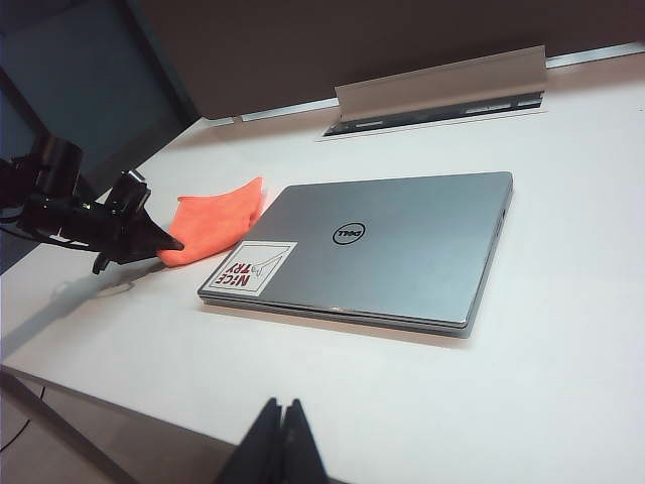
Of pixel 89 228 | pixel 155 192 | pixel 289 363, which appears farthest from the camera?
pixel 155 192

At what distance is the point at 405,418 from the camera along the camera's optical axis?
13.68 inches

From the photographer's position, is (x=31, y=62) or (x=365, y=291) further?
(x=31, y=62)

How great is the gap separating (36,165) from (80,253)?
0.987 feet

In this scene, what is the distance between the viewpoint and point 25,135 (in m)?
2.473

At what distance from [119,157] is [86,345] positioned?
105.46 inches

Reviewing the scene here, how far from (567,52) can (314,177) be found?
0.436 meters

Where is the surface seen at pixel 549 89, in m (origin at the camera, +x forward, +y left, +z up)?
(0.690, -0.332, 0.226)

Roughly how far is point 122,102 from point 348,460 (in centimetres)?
313.6

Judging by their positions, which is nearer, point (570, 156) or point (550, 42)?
point (570, 156)

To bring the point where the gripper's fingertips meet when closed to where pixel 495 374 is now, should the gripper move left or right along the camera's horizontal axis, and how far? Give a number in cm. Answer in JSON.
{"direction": "right", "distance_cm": 13.6}

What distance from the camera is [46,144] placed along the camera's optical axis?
572 millimetres

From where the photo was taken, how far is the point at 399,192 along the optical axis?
1.865ft

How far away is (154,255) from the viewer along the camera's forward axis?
66.5cm

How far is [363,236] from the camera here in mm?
521

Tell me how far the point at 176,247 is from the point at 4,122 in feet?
7.687

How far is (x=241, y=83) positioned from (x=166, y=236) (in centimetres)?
49.0

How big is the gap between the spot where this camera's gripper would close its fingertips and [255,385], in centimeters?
35.0

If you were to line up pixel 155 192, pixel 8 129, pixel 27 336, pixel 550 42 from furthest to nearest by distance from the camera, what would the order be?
pixel 8 129 > pixel 155 192 > pixel 550 42 > pixel 27 336

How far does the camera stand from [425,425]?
33.8 cm

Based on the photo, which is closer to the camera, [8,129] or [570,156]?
[570,156]

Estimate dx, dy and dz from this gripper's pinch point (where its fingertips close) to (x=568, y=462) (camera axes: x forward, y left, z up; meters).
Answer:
(0.190, -0.159, -0.101)

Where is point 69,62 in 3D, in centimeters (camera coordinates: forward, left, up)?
(265.0, 149.3, 102.8)

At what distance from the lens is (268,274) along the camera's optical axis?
527 millimetres

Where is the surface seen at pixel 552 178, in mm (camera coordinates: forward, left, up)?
(518, -252, 69)

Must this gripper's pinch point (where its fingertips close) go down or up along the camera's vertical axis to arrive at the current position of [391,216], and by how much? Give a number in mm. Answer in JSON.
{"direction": "up", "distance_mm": 65}

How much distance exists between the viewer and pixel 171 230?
718 millimetres
